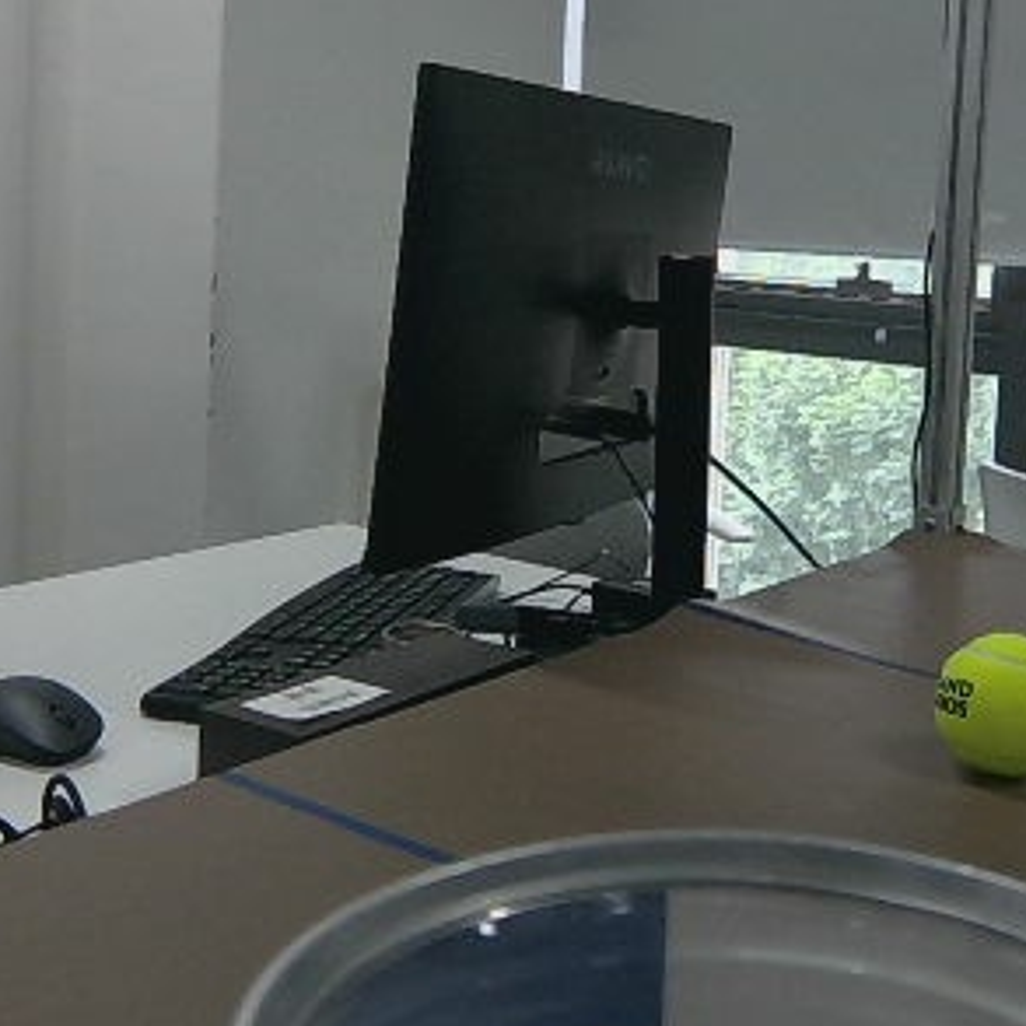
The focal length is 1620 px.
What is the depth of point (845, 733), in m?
0.838
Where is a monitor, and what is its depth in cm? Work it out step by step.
Pixel: (565, 215)
Edges: (537, 530), (586, 95)
Span in the image = √((586 - 537)² + (530 - 95)²) = 438 px
Physical span ≈ 31.4 cm
Distance from the camera = focal length × physical span / span in the image = 1620 × 31.4 / 438 = 116.1 cm
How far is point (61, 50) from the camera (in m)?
2.470
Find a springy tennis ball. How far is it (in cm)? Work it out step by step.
Pixel: (1006, 712)
Edges: (1006, 632), (1006, 775)
Span in the image = 775 - 632 = 143 px
Physical span ≈ 6.8 cm
Distance from the camera = focal length × physical span / span in the image = 1620 × 6.8 / 143 = 77.0 cm
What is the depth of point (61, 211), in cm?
248.1
